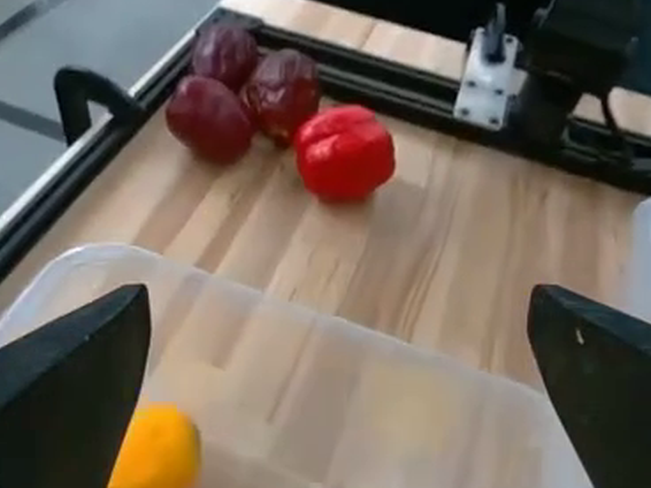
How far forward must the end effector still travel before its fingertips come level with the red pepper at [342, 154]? Roughly 37.3 centimetres.
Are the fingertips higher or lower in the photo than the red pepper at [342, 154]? Lower.
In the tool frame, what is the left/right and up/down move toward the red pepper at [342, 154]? 2.9 centimetres to the right and 6.1 centimetres down.
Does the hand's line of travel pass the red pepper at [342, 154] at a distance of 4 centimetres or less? Nope.
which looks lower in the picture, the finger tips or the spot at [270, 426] The spot at [270, 426].
